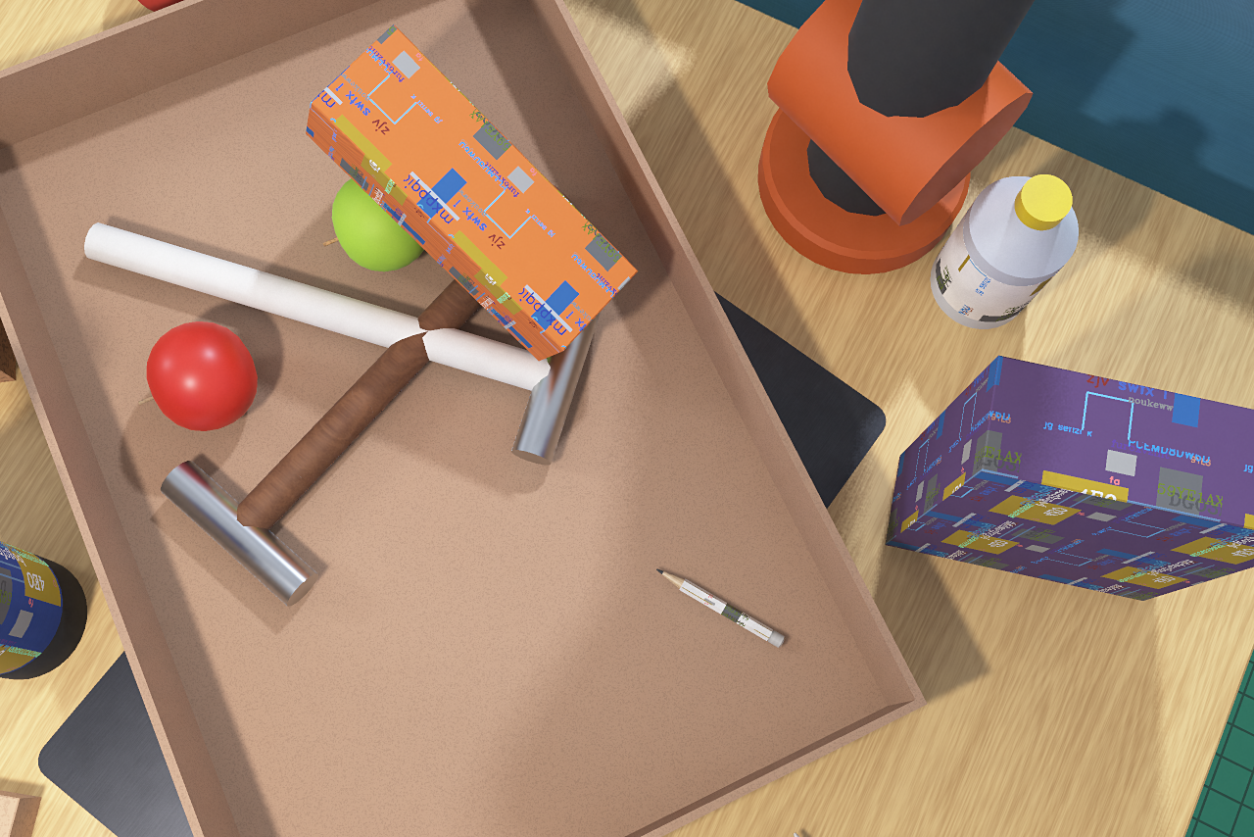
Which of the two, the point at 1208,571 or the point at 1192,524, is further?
the point at 1208,571

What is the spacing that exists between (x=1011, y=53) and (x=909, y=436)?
0.329m

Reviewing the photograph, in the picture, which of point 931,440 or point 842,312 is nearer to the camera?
point 931,440

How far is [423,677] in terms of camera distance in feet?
2.660

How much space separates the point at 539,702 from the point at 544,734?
20 mm

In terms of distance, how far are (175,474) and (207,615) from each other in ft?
0.295

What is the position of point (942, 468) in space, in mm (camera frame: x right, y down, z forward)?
(174, 28, 720)

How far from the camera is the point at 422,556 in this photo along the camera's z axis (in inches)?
32.69

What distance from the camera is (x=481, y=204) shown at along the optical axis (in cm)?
76.2

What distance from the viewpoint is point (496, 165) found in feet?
2.512

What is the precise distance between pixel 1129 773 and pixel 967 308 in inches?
12.18

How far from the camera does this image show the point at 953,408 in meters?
0.726

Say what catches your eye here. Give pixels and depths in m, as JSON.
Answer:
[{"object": "box", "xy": [466, 195], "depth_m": 0.760}]

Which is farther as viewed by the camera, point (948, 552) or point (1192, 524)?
point (948, 552)

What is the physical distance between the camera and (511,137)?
2.979 feet

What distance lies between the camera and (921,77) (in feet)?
2.307

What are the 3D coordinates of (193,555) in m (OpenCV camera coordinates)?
(-0.275, 0.087, 0.827)

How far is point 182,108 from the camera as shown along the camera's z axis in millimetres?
907
